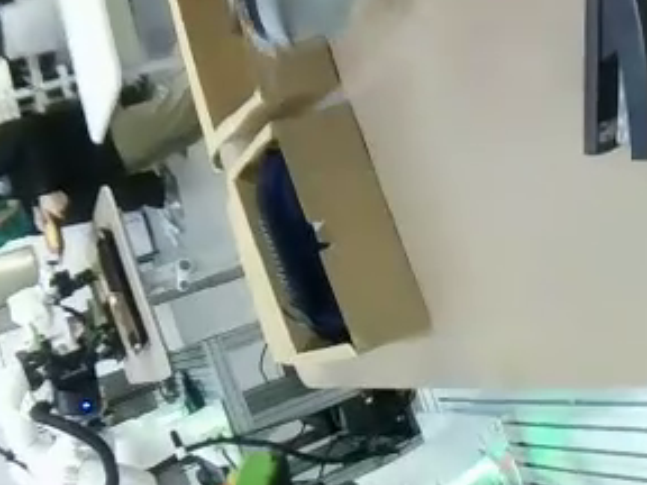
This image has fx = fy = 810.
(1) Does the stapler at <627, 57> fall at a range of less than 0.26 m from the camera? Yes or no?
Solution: no
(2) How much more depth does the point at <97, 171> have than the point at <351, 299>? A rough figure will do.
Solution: The gap is 1.8 m.
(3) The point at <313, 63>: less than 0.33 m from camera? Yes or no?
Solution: no
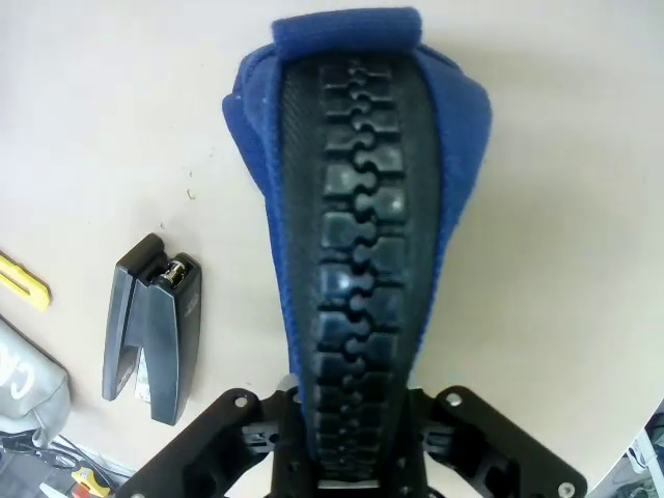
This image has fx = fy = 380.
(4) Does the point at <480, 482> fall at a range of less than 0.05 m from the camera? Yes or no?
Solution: no
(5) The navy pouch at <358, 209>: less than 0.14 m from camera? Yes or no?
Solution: yes
